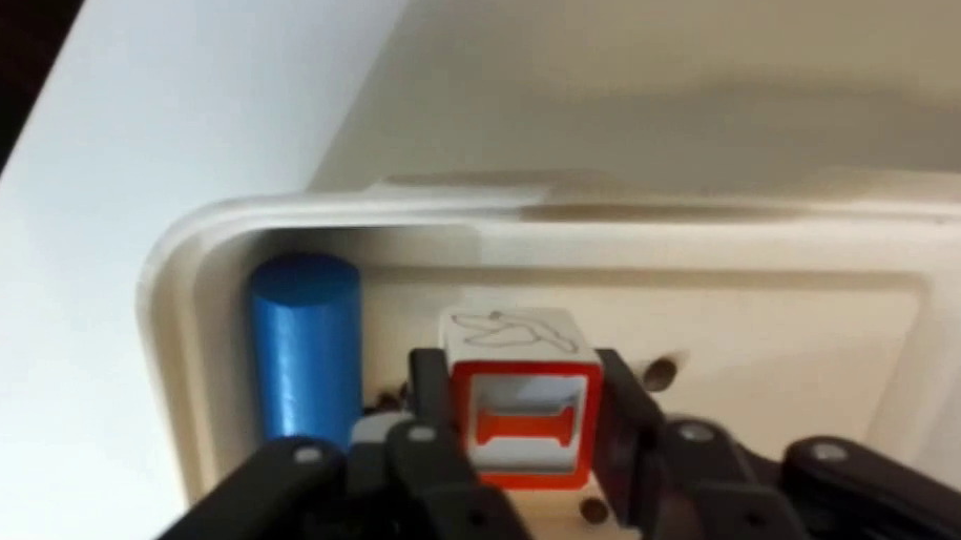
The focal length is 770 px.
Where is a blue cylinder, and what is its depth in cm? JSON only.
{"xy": [309, 354], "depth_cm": 19.6}
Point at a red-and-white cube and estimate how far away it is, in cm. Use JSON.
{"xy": [523, 336], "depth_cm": 16.3}
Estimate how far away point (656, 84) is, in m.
0.186
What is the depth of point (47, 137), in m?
0.204
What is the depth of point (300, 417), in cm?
20.8
